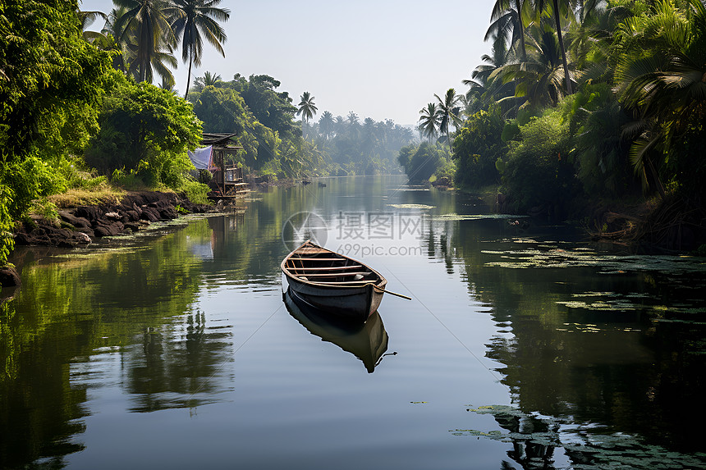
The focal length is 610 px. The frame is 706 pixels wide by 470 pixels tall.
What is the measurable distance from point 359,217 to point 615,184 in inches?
646

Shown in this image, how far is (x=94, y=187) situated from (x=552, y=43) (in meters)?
32.0

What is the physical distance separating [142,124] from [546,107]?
28.7m

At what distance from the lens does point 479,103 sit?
71312 millimetres

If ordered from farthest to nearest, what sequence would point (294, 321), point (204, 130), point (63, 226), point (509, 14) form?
point (204, 130)
point (509, 14)
point (63, 226)
point (294, 321)

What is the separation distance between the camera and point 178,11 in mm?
51062

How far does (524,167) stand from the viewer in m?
34.9

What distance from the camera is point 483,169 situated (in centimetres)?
5856

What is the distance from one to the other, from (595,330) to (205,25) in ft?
156

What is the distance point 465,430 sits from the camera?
707 cm

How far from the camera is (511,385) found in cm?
858

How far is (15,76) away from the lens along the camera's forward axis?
1343 centimetres

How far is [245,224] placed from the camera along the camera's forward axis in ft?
111

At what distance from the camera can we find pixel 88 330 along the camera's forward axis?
11555 mm

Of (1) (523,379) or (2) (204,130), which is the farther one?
(2) (204,130)

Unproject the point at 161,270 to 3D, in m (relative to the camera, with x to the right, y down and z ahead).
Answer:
(-5.82, 1.07, 18.39)

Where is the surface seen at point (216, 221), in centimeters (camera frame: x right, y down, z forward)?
(-793, -81, 3512)

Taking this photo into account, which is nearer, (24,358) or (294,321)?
(24,358)

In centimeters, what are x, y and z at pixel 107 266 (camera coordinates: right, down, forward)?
(-755, 99, 1866)

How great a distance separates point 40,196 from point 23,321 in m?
10.9

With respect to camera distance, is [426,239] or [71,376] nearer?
[71,376]

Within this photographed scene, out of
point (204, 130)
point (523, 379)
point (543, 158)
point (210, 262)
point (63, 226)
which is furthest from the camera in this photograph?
point (204, 130)

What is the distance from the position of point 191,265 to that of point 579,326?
41.1 ft
